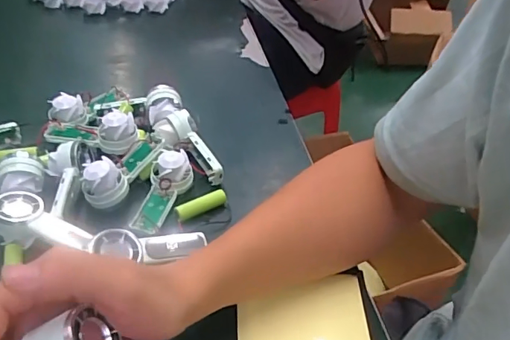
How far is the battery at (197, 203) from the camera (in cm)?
44.4
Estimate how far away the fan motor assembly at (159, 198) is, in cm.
44.3
